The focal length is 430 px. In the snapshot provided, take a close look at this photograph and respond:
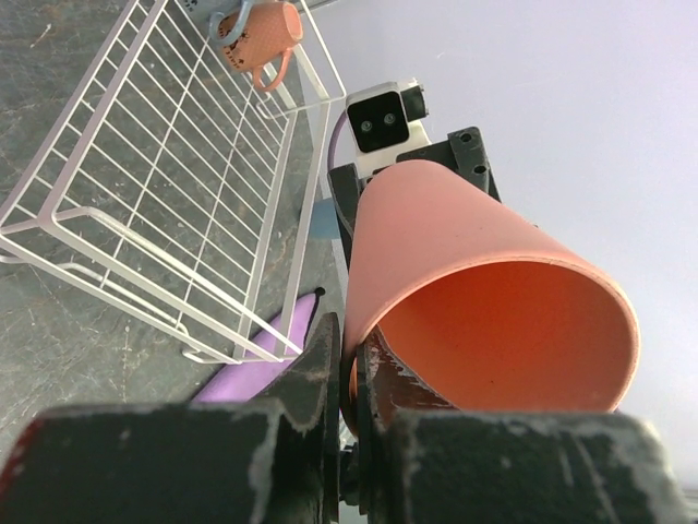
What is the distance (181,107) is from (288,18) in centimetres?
16.2

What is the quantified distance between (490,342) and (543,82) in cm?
68.0

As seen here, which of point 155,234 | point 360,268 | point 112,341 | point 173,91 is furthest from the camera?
point 173,91

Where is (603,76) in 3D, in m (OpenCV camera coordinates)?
(0.395, -0.294, 0.671)

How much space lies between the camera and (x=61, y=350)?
1.126 feet

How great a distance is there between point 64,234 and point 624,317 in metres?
0.282

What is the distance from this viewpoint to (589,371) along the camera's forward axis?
0.132m

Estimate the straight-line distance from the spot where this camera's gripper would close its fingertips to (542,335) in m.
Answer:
0.069

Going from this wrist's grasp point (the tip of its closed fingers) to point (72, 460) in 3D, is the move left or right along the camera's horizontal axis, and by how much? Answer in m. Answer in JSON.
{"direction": "left", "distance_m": 0.019}

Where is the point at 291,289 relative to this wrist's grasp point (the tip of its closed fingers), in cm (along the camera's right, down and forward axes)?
(-7.1, 1.3, 33.7)

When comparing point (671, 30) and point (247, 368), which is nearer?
point (247, 368)

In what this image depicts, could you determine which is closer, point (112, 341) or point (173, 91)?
point (112, 341)

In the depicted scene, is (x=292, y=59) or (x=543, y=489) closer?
(x=543, y=489)

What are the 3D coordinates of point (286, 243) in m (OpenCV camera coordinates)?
(-0.112, -0.028, 0.688)

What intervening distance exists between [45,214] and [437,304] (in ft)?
0.748

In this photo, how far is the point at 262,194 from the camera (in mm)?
639

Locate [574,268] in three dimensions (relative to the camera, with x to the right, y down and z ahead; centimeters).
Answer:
(5.2, 0.2, 10.1)

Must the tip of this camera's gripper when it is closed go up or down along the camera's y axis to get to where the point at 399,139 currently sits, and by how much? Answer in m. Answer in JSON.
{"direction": "up", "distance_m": 0.113}

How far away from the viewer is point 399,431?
0.115 feet

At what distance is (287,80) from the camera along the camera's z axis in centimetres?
74.9

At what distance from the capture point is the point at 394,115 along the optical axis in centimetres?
31.7

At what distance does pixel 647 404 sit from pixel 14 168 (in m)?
0.964

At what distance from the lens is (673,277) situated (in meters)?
0.702

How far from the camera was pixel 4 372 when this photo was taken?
0.305 meters

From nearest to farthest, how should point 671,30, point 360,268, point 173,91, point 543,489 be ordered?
1. point 543,489
2. point 360,268
3. point 173,91
4. point 671,30

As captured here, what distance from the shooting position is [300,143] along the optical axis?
76.7 cm

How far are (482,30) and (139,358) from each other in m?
0.715
